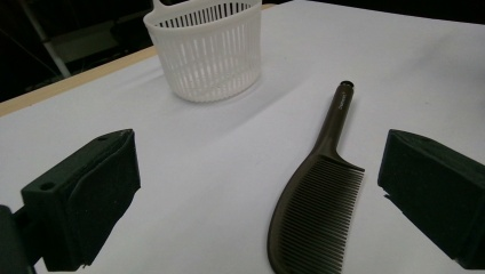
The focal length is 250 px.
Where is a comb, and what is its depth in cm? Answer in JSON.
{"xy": [313, 210], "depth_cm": 17.9}
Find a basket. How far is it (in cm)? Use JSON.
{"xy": [204, 31], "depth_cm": 23.9}
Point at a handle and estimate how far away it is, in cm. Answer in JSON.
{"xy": [327, 140], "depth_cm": 22.1}
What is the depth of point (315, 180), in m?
0.196
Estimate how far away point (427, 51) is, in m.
0.366
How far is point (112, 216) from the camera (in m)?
0.076
